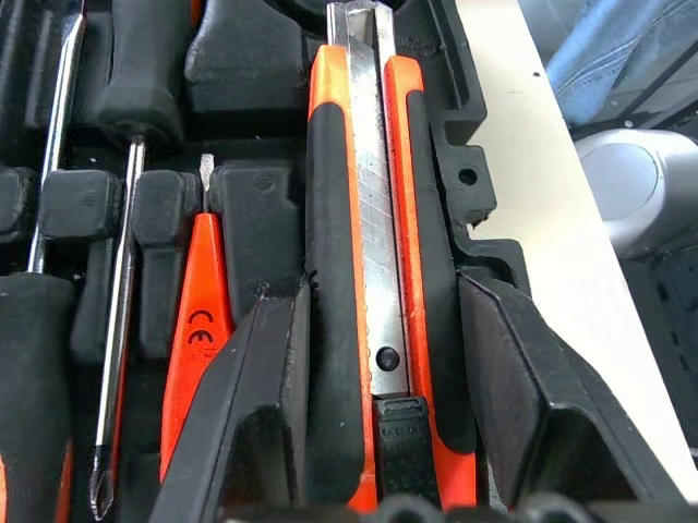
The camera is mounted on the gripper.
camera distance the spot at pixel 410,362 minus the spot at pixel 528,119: -0.07 m
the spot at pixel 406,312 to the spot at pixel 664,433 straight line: 0.09 m
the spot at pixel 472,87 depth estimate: 0.12 m
